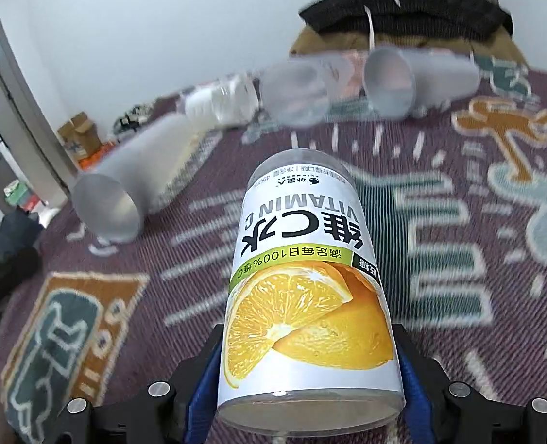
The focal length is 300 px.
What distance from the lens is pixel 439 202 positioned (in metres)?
0.197

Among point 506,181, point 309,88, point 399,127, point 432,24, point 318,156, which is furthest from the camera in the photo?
point 432,24

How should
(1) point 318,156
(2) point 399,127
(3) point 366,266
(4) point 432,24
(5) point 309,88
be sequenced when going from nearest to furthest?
(3) point 366,266, (1) point 318,156, (2) point 399,127, (5) point 309,88, (4) point 432,24

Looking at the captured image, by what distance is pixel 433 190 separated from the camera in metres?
0.208

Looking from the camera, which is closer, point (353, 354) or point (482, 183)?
point (353, 354)

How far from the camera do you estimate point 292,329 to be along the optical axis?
0.081 metres

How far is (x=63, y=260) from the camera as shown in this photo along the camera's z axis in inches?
11.87

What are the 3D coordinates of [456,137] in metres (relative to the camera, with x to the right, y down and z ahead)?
(0.181, -0.091, 0.253)

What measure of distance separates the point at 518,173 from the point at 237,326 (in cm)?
25.7

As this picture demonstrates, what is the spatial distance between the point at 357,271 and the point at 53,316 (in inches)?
11.96

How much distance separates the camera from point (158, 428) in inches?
2.24

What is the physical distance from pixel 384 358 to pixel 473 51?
2.082 feet

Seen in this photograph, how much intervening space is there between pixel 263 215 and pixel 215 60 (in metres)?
1.881

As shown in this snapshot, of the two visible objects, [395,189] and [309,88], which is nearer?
[395,189]

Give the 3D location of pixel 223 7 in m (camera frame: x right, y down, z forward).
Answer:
(-0.324, -1.256, 1.401)

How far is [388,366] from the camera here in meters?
0.075

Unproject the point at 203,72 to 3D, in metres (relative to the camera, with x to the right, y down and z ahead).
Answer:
(-0.470, -0.972, 1.728)

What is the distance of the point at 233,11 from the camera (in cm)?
141.6

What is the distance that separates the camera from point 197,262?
0.225 metres

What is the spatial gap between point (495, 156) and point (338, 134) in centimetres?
16.3

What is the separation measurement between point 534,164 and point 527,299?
158 millimetres

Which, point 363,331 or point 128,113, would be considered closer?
point 363,331

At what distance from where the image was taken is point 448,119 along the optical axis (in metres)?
0.279
